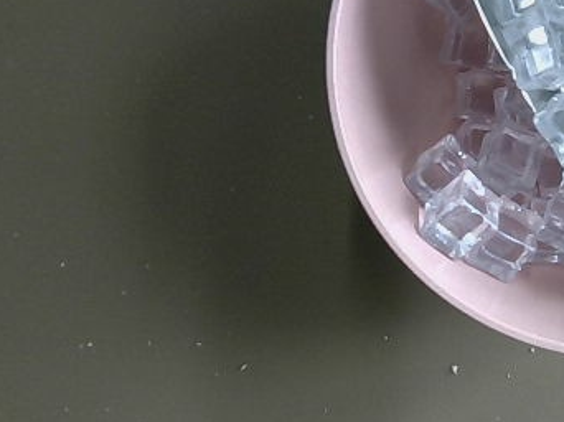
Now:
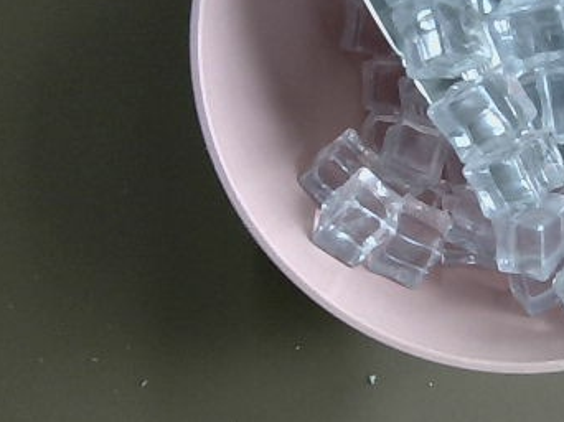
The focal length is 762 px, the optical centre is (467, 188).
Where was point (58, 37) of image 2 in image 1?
[176, 46]
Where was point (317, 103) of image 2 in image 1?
[417, 111]
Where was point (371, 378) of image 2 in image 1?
[454, 368]
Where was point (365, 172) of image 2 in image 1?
[468, 173]
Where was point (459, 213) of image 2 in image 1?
[552, 213]
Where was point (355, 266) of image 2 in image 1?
[455, 259]
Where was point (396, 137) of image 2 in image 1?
[496, 143]
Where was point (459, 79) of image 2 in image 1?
[558, 91]
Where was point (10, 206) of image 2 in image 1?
[127, 200]
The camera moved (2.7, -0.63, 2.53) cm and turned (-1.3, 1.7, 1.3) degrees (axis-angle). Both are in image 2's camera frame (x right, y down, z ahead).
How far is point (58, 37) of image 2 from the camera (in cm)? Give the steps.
In image 1: (176, 46)
Lens distortion: small
With the camera's turn undone = (176, 46) rotated by (1.3, -1.7, -1.3) degrees = (145, 33)
Shift in x = 145 − 58 = 87 px
Pixels from centre = 145 − 467 = -322 px
Depth = (focal length × move right − pixels from centre × move ahead) ÷ shift = (762 × 2.7 − (-322) × 2.53) ÷ 87 = (2057.4 − (-814.66)) ÷ 87 = 2872.06 ÷ 87 = 33.0 cm
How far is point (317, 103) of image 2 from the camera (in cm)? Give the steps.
In image 1: (417, 111)
Lens distortion: small
With the camera's turn undone = (417, 111) rotated by (1.3, -1.7, -1.3) degrees = (392, 95)
Shift in x = 392 − 317 = 75 px
Pixels from centre = 392 − 467 = -75 px
Depth = (focal length × move right − pixels from centre × move ahead) ÷ shift = (762 × 2.7 − (-75) × 2.53) ÷ 75 = (2057.4 − (-189.75)) ÷ 75 = 2247.15 ÷ 75 = 30.0 cm
